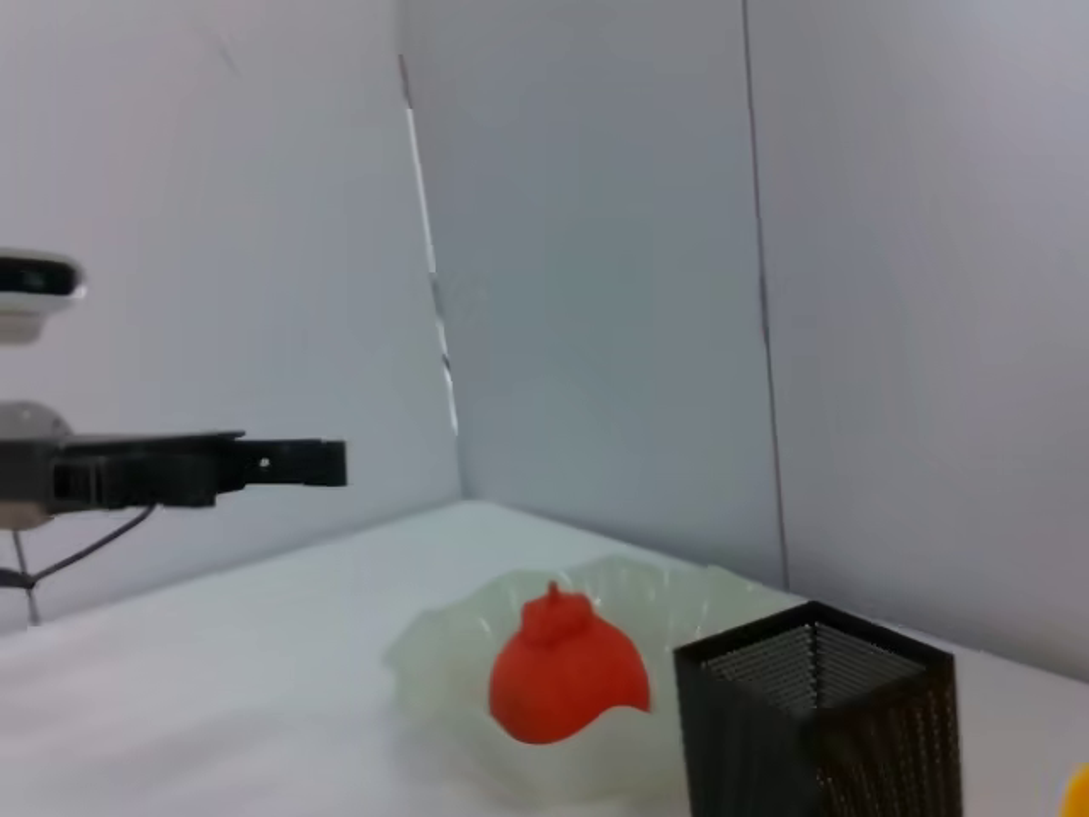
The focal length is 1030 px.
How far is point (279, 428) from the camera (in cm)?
94.6
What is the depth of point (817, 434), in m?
0.68
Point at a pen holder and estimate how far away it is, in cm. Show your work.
Pixel: (819, 714)
Edges: (681, 709), (955, 709)
Span in pixels = 955 - 681 = 274 px
Real span ≈ 9.5 cm
Distance from the camera = focal length * real span / span in pixels = 1030 * 9.5 / 274 = 35.7 cm
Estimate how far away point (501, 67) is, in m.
0.86
